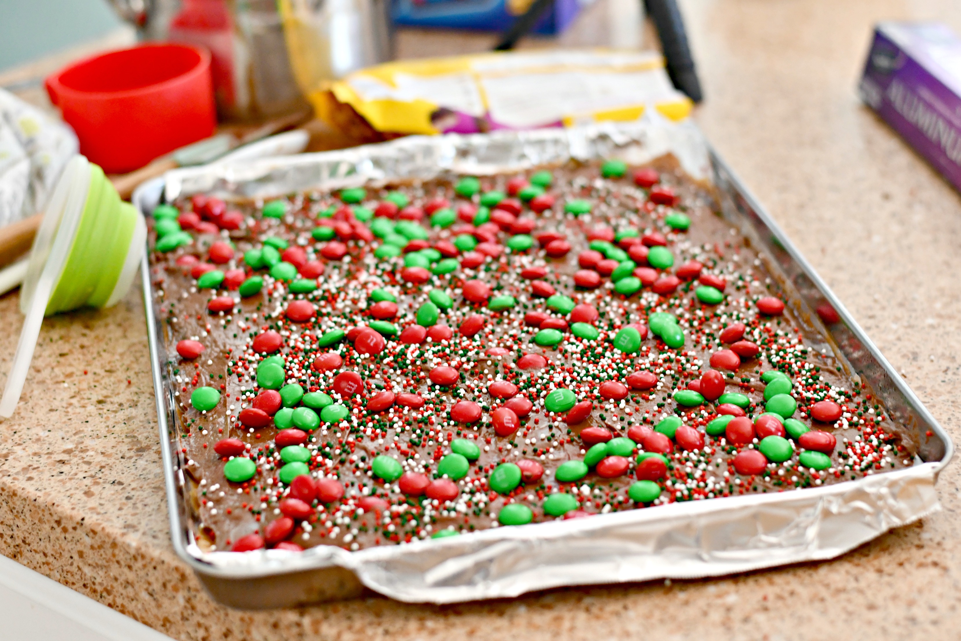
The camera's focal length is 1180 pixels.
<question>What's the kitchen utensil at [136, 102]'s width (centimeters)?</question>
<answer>around 9 centimeters</answer>
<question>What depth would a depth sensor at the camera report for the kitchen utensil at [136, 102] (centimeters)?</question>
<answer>around 69 centimeters</answer>
